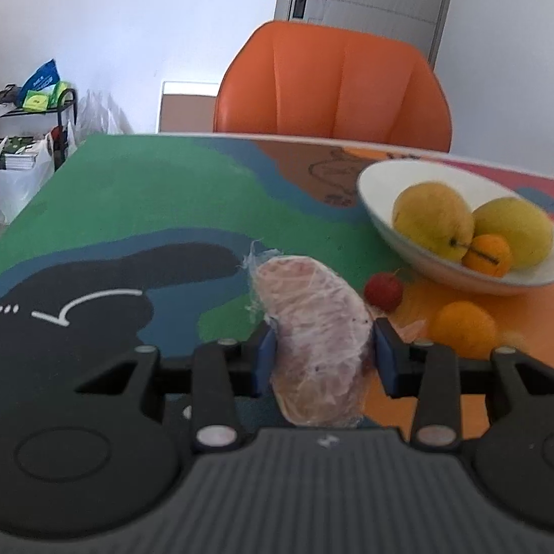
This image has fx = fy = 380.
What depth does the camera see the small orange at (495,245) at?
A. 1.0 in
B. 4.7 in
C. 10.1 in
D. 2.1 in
C.
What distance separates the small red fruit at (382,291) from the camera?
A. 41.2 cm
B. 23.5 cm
B.
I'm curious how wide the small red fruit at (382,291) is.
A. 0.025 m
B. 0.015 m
A.
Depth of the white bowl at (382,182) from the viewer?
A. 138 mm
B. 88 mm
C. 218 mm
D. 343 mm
D.
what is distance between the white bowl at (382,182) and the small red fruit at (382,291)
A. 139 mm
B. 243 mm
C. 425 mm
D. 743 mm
A.
